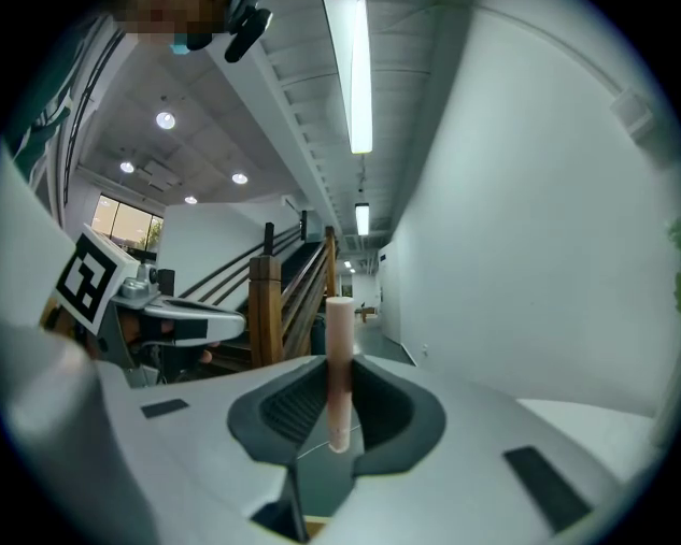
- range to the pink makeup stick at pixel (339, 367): 0.3 feet.
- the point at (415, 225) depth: 5.7 feet.
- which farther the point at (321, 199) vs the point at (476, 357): The point at (321, 199).
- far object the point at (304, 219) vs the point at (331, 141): The point at (304, 219).
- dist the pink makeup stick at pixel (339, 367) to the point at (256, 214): 11.9 feet.
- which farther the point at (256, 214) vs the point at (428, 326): The point at (256, 214).
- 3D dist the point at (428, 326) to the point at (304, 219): 15.5 feet.
